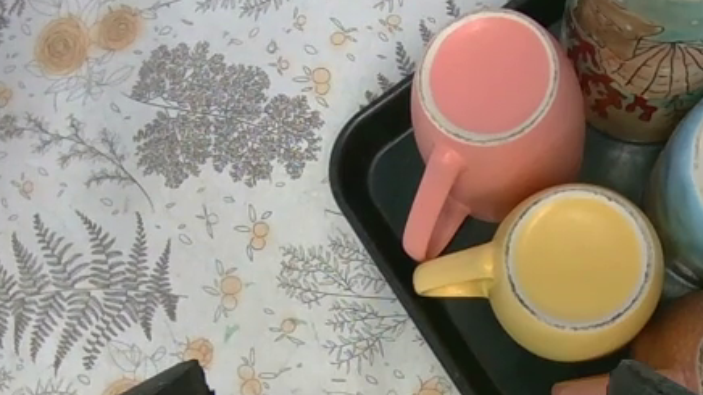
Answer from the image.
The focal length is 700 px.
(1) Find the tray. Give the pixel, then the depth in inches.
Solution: <357, 174>, 15.2 inches
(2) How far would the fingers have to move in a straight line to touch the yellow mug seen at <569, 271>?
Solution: 5.3 inches
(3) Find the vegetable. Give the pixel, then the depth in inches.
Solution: No vegetable visible
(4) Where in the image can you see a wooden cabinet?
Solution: Not in view
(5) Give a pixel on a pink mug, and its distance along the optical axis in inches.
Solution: <494, 103>, 10.9 inches
